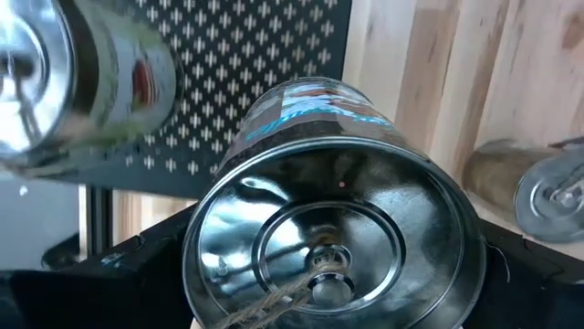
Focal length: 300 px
Q: Estimate the depth separation of the point at <158, 171> relative to the point at <287, 158>. Measure in centimeters. A rough figure will do.
A: 13 cm
Q: Estimate the depth separation of the point at <509, 94> relative to the silvery cup at <333, 206>. Measure in centimeters. A rough figure will do.
A: 23 cm
Q: Estimate the depth separation of the point at <456, 174> relative to the point at <127, 313>. Measure in centimeters. A rough figure will do.
A: 26 cm
Q: Tell which is farther away: the point at <571, 169> or the point at <44, 164>.
A: The point at <571, 169>
Q: How far from the point at <127, 313> is the silvery cup at <333, 206> in centimeters? A rough figure will do.
A: 5 cm
